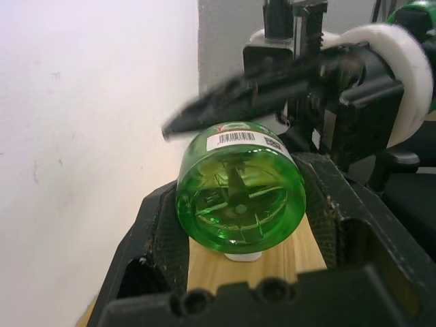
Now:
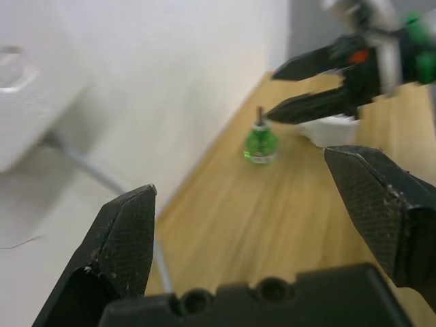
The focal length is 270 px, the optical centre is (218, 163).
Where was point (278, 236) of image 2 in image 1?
out of view
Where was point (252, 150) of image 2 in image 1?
hidden
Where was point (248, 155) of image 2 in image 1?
hidden
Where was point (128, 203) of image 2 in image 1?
on the gripper
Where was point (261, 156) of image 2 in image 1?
hidden
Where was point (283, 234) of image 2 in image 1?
out of view
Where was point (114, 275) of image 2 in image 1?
on the gripper
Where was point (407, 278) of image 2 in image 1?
on the gripper
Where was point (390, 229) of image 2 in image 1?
on the gripper
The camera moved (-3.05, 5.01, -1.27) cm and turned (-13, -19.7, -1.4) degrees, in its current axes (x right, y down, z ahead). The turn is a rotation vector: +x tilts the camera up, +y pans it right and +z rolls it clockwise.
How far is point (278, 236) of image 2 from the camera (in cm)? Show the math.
Same point in image 1: out of view, so can't triangulate
Estimated depth ≈ 28.1 cm
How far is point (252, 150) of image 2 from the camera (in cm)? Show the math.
Same point in image 1: hidden, so can't triangulate
Estimated depth ≈ 37.5 cm
